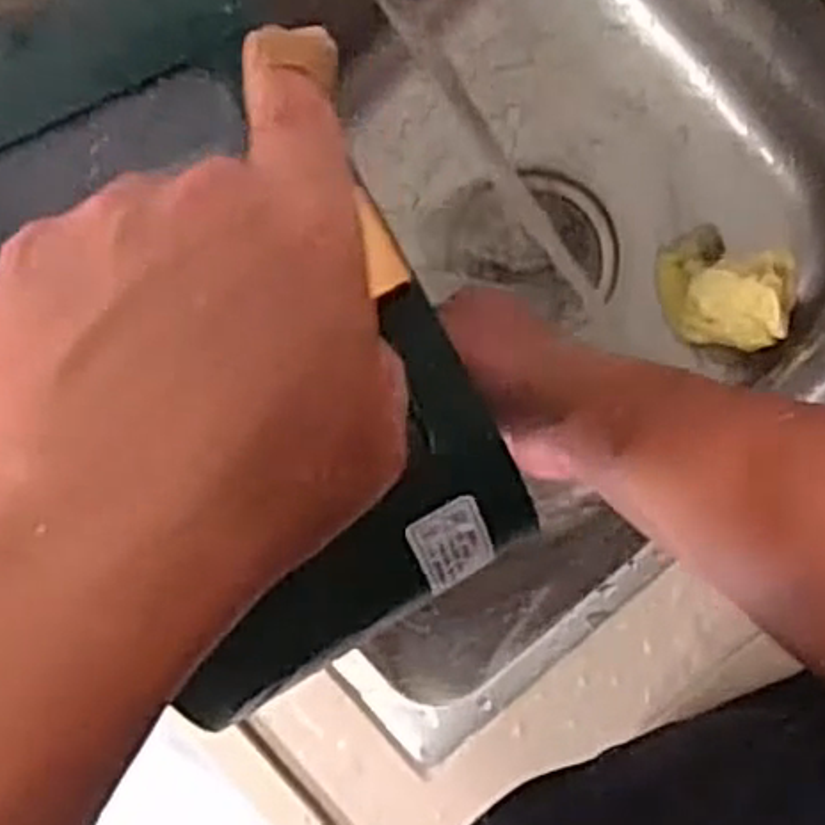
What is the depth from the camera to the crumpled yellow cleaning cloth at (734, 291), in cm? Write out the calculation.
Edges: (657, 291), (796, 291)
Physical span across the line of sight ≈ 8.4 cm
Apparent span = 796 - 657 = 139 px
Focal length ≈ 1140 px
Distance = focal length × physical span / apparent span = 1140 × 8.4 / 139 = 68.9 cm
